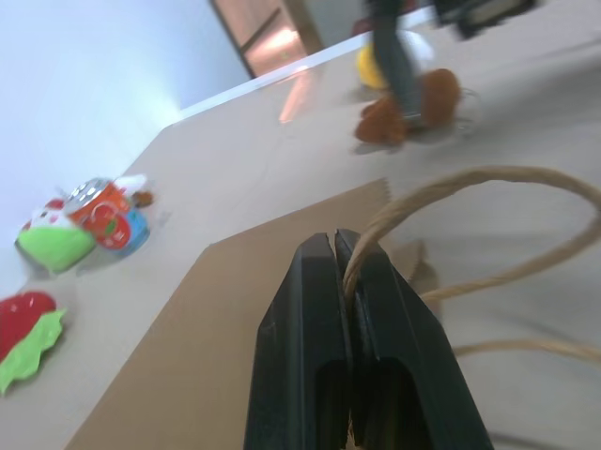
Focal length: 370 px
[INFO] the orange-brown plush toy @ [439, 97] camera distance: 0.35 m
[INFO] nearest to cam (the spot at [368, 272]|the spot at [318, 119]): The spot at [368, 272]
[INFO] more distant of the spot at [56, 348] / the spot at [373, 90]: The spot at [373, 90]
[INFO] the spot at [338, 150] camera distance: 0.41 m
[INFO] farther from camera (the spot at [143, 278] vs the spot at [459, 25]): The spot at [143, 278]
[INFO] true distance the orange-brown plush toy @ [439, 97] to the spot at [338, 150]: 0.12 m
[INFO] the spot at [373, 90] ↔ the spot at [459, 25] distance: 0.32 m
